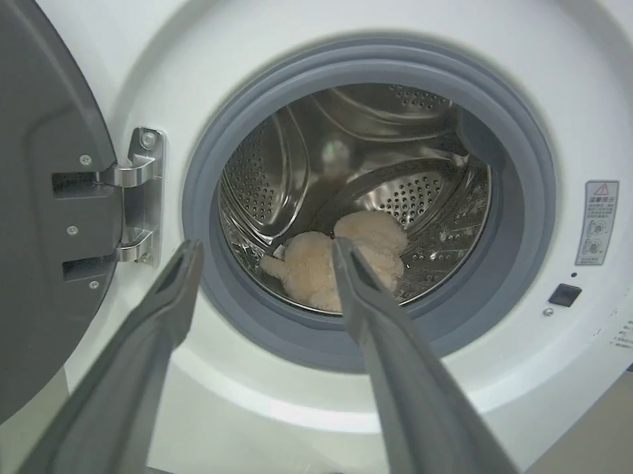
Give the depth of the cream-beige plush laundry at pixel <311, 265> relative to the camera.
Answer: 53.2 cm
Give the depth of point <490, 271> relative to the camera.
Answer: 34.2 cm
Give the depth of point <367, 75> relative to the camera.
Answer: 24.2 cm
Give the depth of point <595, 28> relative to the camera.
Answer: 22.3 cm
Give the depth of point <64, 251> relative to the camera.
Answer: 22.4 cm
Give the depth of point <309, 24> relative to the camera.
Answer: 22.7 cm
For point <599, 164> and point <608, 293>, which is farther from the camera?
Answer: point <608, 293>
